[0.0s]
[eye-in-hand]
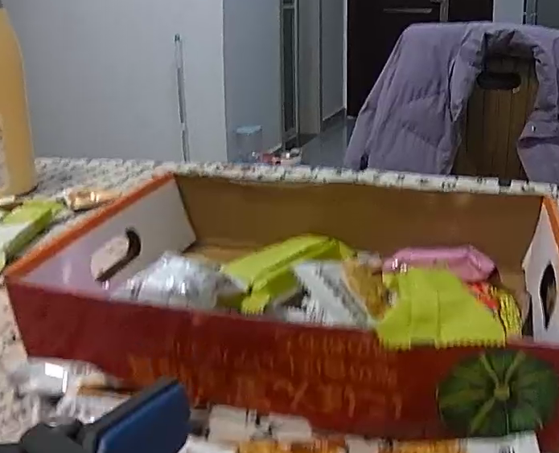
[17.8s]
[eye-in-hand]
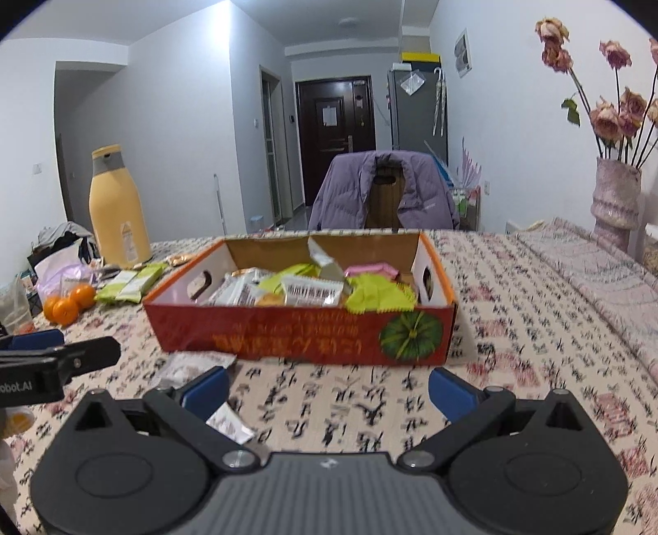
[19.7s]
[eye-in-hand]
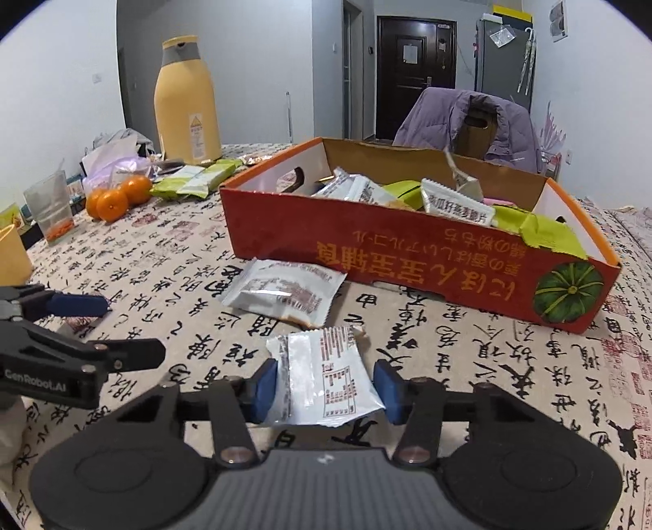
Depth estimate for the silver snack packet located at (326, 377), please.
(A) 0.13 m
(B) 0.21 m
(A)
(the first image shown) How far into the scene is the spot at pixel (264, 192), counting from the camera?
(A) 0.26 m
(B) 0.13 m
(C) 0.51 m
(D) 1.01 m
(C)
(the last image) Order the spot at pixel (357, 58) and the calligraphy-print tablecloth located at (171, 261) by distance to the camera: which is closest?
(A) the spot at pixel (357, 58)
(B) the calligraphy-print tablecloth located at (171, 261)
(B)
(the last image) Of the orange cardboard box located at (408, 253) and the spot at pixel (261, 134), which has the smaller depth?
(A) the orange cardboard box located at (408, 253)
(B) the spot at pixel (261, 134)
(A)
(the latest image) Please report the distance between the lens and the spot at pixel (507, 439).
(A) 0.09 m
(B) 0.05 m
(B)
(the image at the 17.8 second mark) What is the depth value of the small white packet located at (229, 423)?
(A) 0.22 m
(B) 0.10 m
(A)
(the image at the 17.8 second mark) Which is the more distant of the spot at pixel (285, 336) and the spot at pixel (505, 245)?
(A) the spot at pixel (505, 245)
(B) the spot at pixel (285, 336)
(A)
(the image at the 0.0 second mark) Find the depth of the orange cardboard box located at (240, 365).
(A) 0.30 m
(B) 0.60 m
(A)
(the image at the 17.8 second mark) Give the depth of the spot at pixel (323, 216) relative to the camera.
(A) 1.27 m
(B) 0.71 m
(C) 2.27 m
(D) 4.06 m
(A)
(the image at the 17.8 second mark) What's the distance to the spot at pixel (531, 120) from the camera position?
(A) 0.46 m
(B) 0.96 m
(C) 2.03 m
(B)
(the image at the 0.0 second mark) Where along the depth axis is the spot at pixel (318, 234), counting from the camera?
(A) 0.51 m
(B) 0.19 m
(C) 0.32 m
(A)
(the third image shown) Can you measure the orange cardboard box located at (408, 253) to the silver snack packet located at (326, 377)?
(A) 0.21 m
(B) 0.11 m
(B)
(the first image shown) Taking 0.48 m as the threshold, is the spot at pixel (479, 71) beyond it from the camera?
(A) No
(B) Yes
(B)
